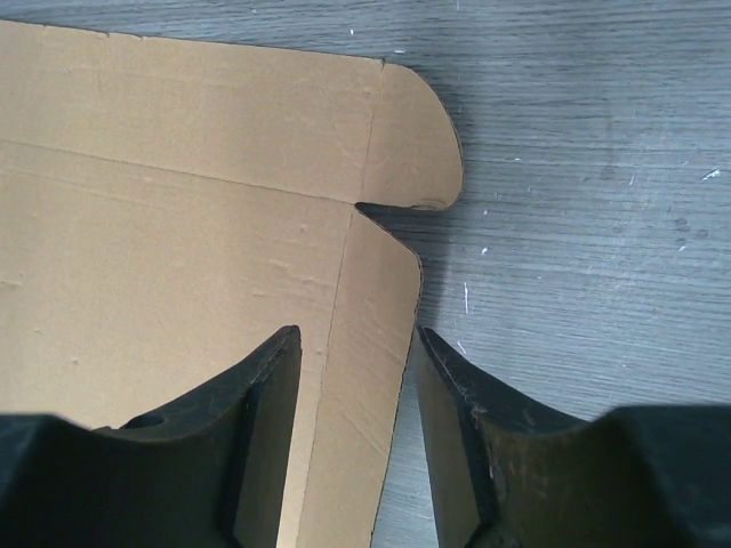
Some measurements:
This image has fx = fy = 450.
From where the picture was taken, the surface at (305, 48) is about 0.19 meters away.
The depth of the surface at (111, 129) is 0.23 meters.
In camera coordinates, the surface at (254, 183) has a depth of 0.22 meters.
